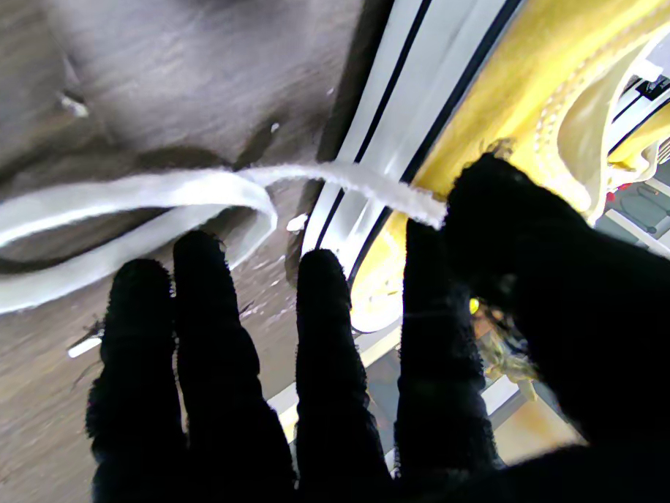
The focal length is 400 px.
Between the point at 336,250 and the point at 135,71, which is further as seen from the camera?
the point at 336,250

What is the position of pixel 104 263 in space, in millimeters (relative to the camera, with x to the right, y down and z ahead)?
(-72, 4, 120)

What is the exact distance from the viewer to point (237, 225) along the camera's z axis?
15.3 cm

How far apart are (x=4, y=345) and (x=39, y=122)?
8.4 cm

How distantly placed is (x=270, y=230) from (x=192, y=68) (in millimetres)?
82

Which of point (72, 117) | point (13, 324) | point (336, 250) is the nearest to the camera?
point (72, 117)

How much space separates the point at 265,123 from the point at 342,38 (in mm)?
34

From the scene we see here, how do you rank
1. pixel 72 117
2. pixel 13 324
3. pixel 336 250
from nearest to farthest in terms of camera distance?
pixel 72 117 < pixel 13 324 < pixel 336 250

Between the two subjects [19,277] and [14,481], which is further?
[14,481]

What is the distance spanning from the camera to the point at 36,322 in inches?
4.76

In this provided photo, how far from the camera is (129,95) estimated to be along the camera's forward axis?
8.7 centimetres

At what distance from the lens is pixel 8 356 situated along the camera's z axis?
4.87 inches

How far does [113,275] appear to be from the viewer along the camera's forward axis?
5.08 inches

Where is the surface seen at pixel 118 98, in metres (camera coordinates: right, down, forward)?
(-0.048, -0.034, 0.085)

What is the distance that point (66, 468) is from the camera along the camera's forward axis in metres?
0.238

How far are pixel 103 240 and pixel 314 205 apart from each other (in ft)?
0.302

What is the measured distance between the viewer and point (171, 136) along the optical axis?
4.08 inches

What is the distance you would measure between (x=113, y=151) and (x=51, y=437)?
0.178 m

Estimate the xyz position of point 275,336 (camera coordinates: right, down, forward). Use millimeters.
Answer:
(-45, 64, 299)

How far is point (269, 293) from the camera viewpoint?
23.0cm

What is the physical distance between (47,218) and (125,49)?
0.045 m

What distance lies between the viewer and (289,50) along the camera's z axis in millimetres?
110

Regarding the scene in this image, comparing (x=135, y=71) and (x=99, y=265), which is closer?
(x=135, y=71)
